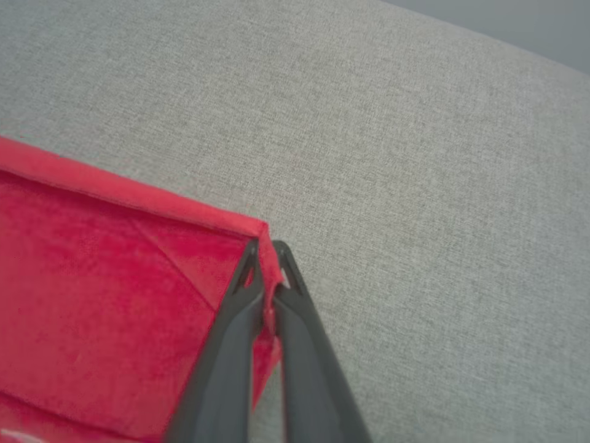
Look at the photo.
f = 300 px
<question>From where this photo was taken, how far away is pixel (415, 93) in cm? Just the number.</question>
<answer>21.6</answer>
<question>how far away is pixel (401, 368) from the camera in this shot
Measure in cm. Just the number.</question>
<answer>15.3</answer>
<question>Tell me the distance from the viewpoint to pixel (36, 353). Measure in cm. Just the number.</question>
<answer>12.2</answer>
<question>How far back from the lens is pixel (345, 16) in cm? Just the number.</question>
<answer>24.0</answer>
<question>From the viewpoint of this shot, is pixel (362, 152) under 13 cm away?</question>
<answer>no</answer>
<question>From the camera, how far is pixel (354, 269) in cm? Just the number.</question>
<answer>16.4</answer>
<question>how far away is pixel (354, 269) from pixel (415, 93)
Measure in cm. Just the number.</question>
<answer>13.4</answer>
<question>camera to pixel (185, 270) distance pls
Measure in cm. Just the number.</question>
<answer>14.5</answer>
